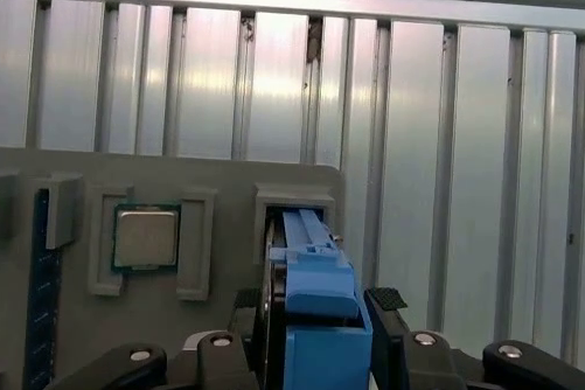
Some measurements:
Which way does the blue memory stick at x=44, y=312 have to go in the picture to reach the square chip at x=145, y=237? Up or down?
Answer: up
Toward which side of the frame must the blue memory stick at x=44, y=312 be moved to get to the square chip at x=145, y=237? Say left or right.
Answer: right
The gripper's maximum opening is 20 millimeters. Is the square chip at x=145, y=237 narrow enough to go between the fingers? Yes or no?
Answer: No
